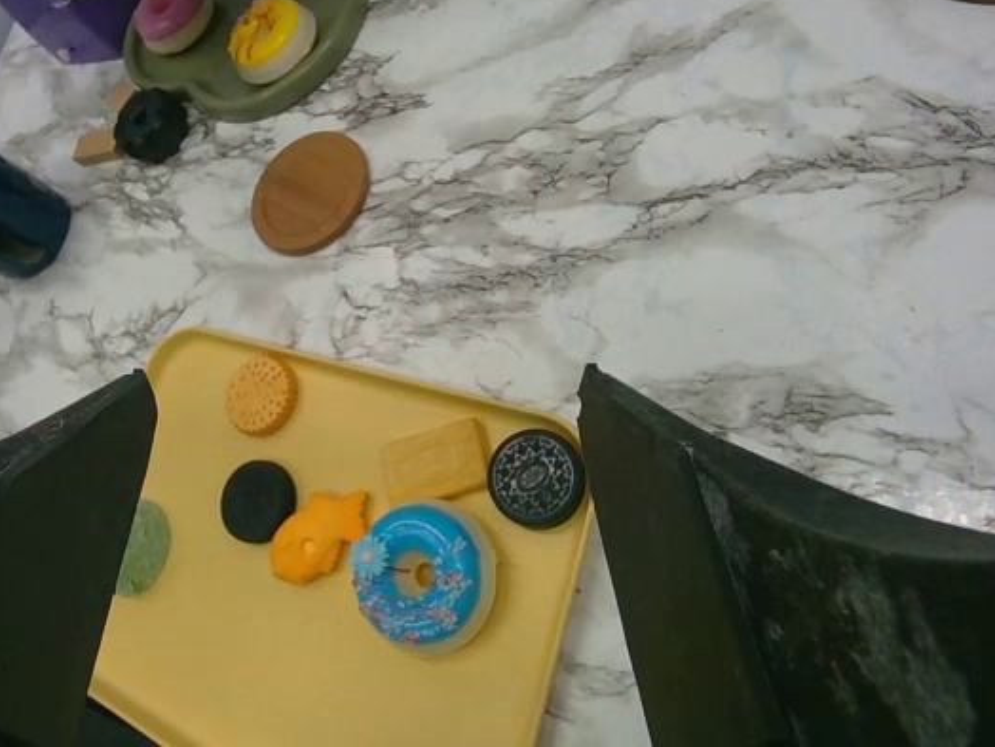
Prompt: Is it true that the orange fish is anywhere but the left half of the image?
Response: no

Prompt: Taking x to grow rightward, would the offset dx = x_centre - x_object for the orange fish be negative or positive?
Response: positive

